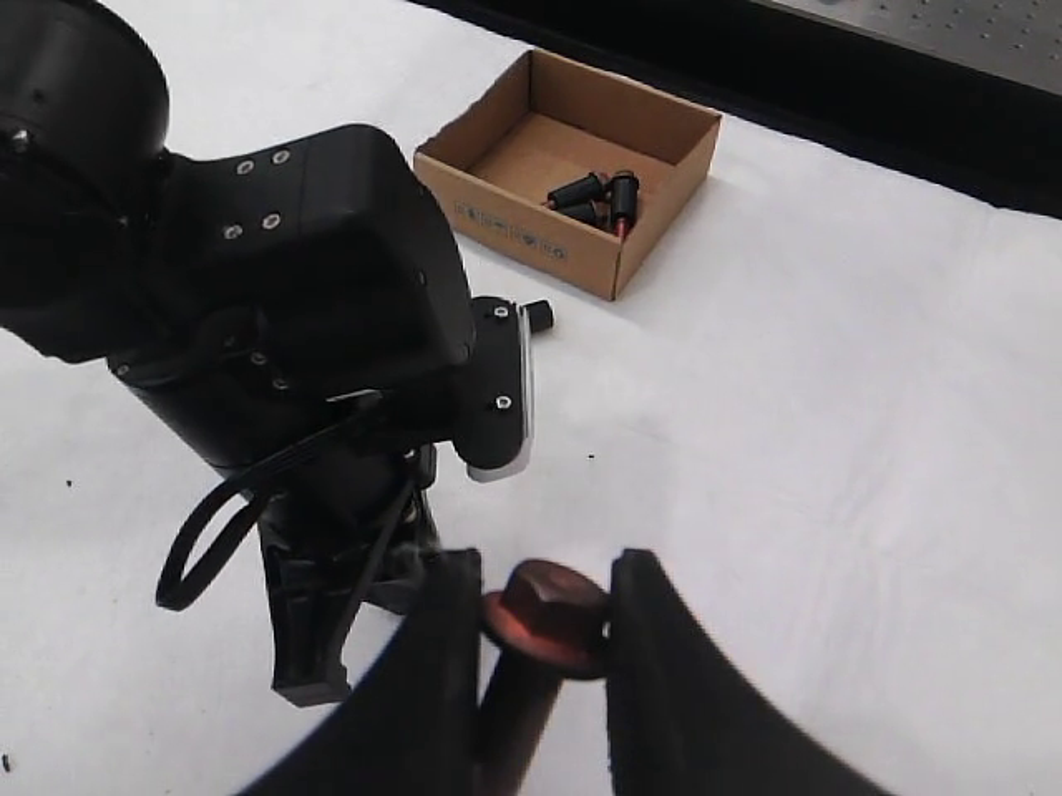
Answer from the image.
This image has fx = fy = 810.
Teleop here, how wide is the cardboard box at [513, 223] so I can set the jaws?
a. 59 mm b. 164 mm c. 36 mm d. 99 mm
b. 164 mm
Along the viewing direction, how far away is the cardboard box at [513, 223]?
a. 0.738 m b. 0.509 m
b. 0.509 m
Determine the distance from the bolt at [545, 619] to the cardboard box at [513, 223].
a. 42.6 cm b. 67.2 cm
a. 42.6 cm
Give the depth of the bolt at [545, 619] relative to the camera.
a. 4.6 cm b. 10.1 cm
b. 10.1 cm
